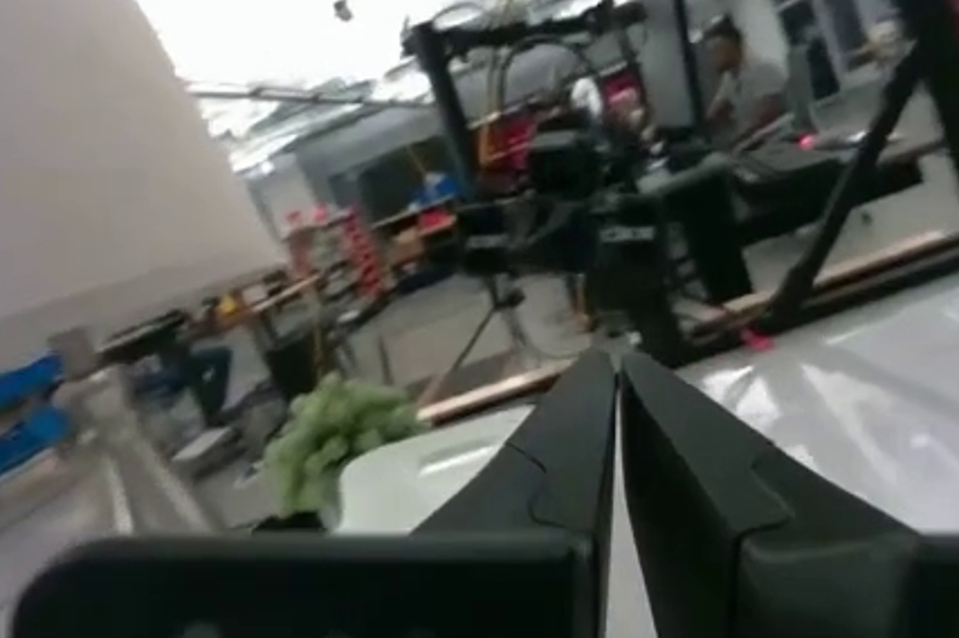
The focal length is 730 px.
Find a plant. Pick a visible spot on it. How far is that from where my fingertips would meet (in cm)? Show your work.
Where the fingertips would meet: at (618, 384), depth ≈ 11.0 cm
Plant: at (338, 443), depth ≈ 61.2 cm
Ahead = object depth − fingertip depth = 61.2 − 11.0 = 50.2 cm
Right of the fingertips ≈ -18.9 cm
Down from the fingertips ≈ 13.8 cm
Distance = √(ahead² + right² + down²) = √(50.2² + (-18.9)² + 13.8²) = 55.4 cm
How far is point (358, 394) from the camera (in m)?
0.634
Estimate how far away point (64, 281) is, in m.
0.318
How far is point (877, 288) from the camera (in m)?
0.647
